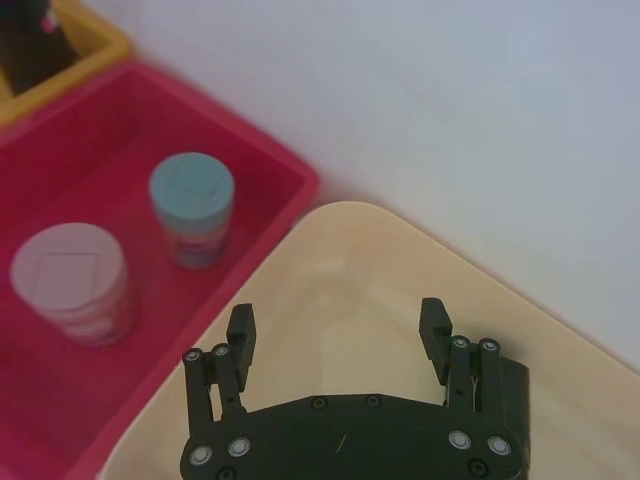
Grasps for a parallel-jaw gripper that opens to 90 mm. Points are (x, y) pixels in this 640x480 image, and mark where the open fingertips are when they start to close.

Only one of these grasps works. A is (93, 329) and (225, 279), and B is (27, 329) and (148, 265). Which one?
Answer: B

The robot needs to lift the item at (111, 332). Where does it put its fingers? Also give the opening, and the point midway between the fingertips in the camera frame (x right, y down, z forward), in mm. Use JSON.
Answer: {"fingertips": [[22, 326], [140, 248]], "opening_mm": 72, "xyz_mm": [-136, 26, 225]}

